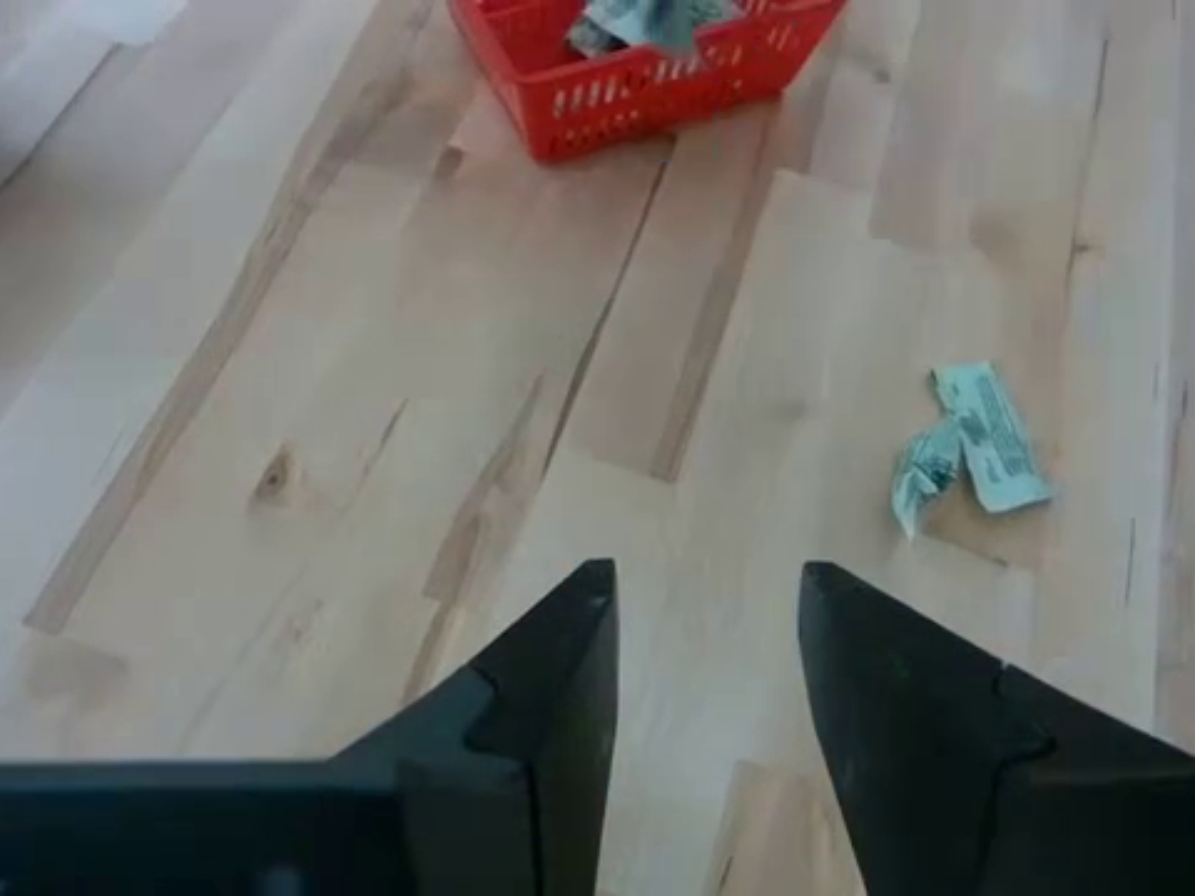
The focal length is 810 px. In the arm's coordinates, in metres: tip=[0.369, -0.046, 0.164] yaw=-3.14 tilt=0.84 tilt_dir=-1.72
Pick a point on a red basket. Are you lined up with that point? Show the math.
Red basket: pixel (586, 103)
Spot straight below the gripper: (592, 747)
Gap right in the picture ≈ -0.015 m
Gap up in the picture ≈ 0.219 m
Picture right, in the arm's axes = (cos(yaw), sin(yaw)) = (cos(-3.14), sin(-3.14)) = (-1.000, -0.002)
Picture up, in the arm's axes = (-sin(yaw), cos(yaw)) = (0.002, -1.000)
Move = gap right × picture right + gap up × picture up = -0.015 × (-1.000, -0.002) + 0.219 × (0.002, -1.000) = (0.015, -0.219) m
New position = tip + move = (0.369, -0.046) + (0.015, -0.219) = (0.384, -0.265) m
Distance to move = √(0.015² + (-0.219)²) = 0.220 m
Lined up (within 0.02 m)? 0.220 ≥ 0.02, so no
